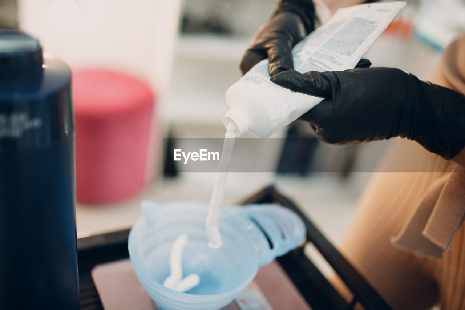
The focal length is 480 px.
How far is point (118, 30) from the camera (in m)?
1.60
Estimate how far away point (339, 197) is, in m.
1.90
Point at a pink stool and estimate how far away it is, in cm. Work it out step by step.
Location: (111, 134)
Endpoints: (110, 201), (111, 71)
Size in pixels = √((111 - 110)² + (201 - 71)²) = 130 px
True size ≈ 40.0 cm
Depth = focal length × true size / size in pixels = 480 × 40.0 / 130 = 147.7 cm
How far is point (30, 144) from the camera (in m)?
0.63
